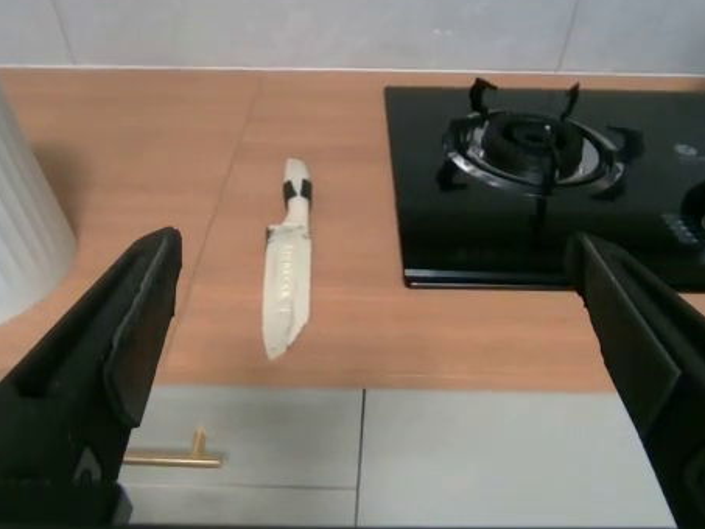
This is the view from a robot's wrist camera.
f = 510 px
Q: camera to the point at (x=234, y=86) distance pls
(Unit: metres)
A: 0.755
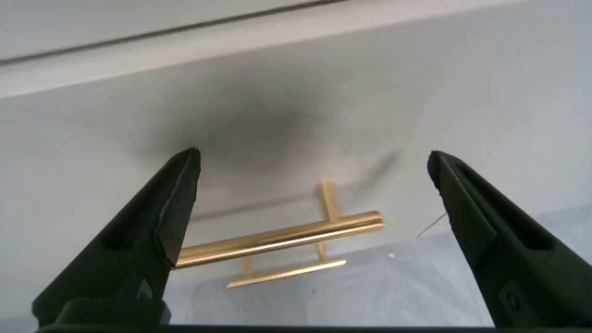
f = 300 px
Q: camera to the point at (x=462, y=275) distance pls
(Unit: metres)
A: 0.575
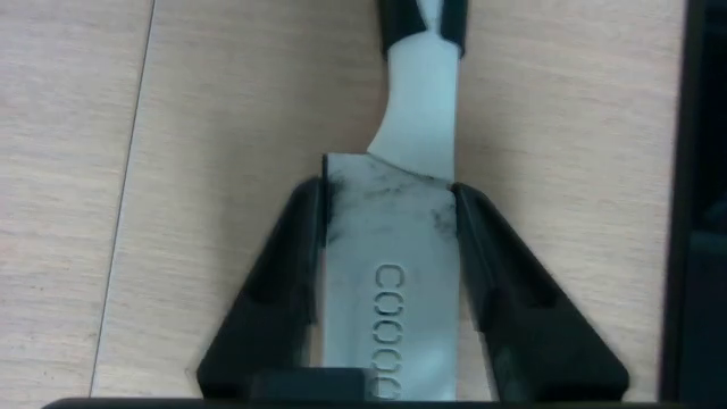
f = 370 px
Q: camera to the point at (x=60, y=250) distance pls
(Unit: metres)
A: 0.151
